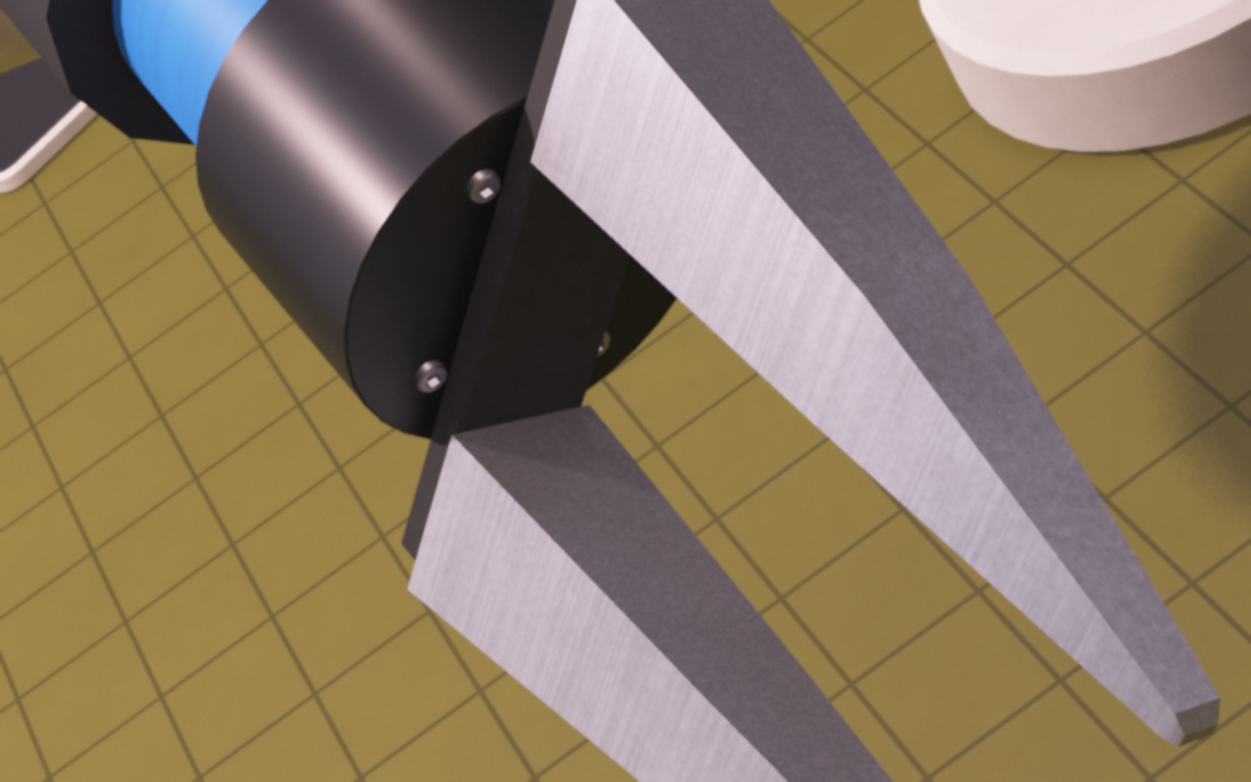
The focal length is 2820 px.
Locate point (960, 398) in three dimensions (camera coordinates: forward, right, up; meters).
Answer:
(0.340, 0.040, -0.001)

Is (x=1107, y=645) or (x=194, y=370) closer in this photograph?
(x=1107, y=645)

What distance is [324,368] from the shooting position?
811 millimetres

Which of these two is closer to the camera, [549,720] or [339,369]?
[339,369]

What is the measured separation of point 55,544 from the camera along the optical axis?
811 mm

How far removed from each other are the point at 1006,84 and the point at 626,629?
0.356m

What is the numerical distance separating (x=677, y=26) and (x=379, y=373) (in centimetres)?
7.3

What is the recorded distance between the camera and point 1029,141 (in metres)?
0.733

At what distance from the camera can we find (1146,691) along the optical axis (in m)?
0.324

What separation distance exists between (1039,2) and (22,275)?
36.7 centimetres

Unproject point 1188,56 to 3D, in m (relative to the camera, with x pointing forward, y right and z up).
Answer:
(0.689, 0.138, 0.082)

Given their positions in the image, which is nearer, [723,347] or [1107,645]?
[1107,645]

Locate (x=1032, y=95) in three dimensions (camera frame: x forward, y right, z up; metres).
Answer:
(0.714, 0.103, 0.075)

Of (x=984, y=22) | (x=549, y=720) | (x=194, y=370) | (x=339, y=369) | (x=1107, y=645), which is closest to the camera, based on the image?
(x=1107, y=645)

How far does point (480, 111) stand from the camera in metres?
0.388

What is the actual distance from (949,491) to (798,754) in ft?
0.184

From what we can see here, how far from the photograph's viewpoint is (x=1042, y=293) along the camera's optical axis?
69.8cm

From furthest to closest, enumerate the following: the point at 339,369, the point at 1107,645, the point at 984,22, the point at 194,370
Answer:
the point at 194,370, the point at 984,22, the point at 339,369, the point at 1107,645

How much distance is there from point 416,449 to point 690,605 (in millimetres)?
374

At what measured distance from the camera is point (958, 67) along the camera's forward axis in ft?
2.419

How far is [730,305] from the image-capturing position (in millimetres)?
363

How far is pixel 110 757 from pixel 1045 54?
30.2 centimetres

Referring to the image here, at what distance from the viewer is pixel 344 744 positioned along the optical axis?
0.701 metres
